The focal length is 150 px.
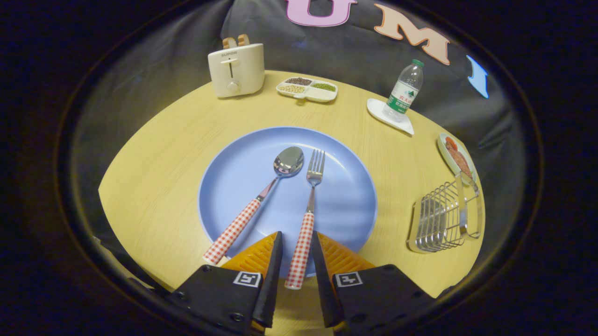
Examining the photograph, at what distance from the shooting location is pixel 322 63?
0.448 meters

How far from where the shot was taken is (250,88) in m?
0.319

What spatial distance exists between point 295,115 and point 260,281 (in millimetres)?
317

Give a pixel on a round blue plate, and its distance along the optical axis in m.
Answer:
[233,164], 0.199 m

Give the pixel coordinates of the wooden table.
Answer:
(153,153)

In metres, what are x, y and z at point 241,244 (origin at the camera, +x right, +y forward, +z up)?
(-0.066, 0.143, -0.089)

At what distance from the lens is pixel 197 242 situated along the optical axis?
0.147 meters

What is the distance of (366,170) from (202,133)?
1.013 ft

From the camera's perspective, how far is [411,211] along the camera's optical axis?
0.195 m

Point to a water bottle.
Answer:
[404, 91]

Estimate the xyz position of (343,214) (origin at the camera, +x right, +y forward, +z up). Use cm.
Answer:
(5.1, 17.4, -5.6)

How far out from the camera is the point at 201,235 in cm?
15.3

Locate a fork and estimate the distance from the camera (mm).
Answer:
(314,181), 201 mm

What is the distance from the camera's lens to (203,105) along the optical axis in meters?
0.319

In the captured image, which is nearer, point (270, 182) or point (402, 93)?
point (270, 182)

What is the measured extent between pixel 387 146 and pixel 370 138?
4.0cm

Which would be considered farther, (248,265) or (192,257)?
(192,257)

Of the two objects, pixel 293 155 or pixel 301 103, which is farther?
pixel 301 103

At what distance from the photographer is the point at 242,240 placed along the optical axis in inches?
5.80

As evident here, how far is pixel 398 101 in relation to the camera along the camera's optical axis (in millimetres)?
284

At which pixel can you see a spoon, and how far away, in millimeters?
(275,179), 196 millimeters

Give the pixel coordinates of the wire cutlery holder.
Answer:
(444, 217)

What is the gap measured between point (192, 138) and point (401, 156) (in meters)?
0.429
